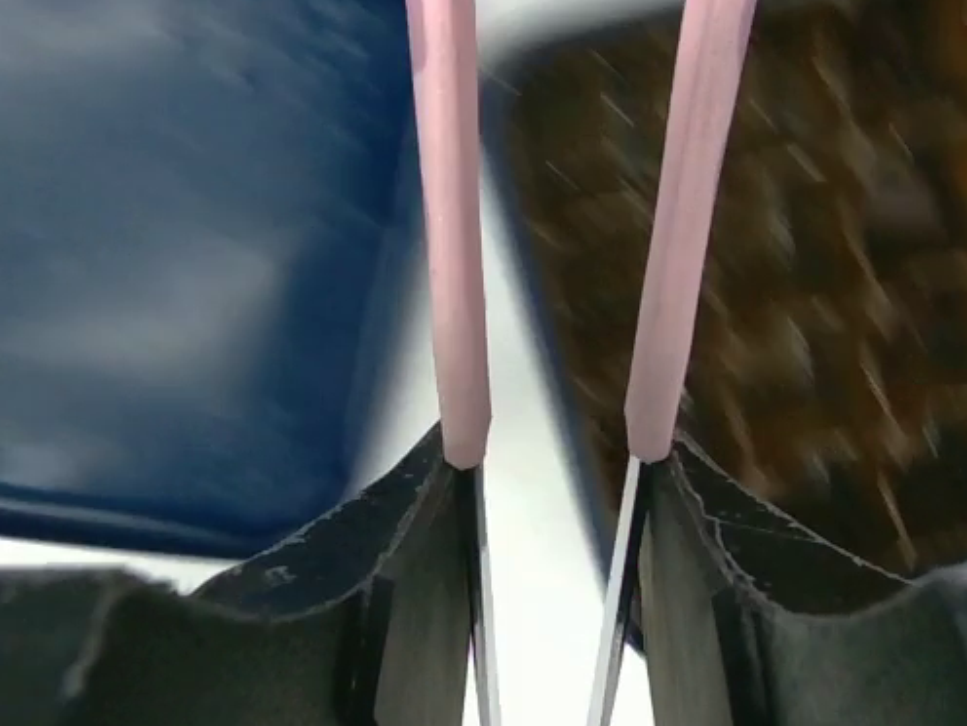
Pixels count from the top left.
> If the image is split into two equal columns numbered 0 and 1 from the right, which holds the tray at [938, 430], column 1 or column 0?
column 0
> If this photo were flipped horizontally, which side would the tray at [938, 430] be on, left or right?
left
